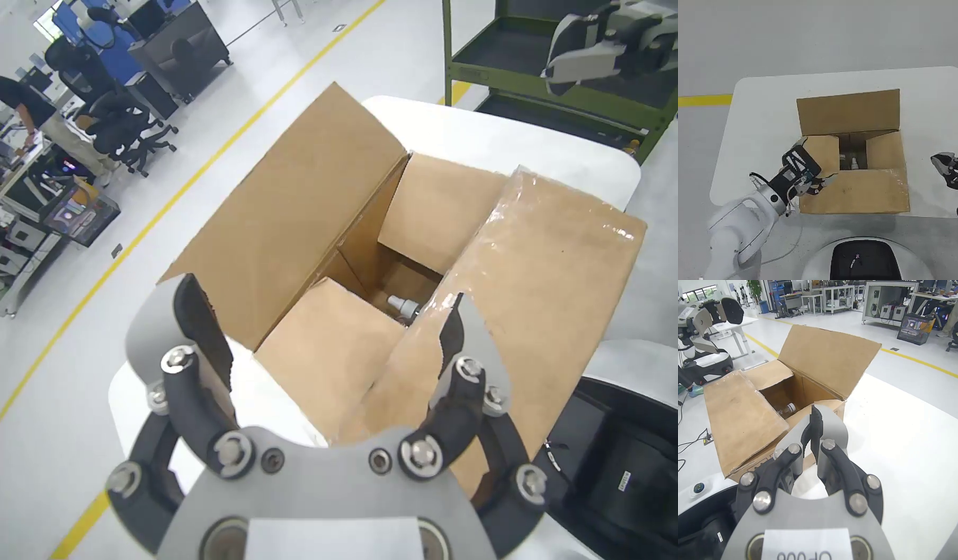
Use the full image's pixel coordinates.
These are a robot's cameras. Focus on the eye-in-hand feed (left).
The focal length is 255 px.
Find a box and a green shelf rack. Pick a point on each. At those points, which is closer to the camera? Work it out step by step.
Box: pixel (296, 211), depth ≈ 29.4 cm
Green shelf rack: pixel (477, 52), depth ≈ 81.7 cm
Comparison: 29.4 < 81.7
Answer: box
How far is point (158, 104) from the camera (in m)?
2.790
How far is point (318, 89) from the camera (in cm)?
196.4
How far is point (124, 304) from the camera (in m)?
1.719
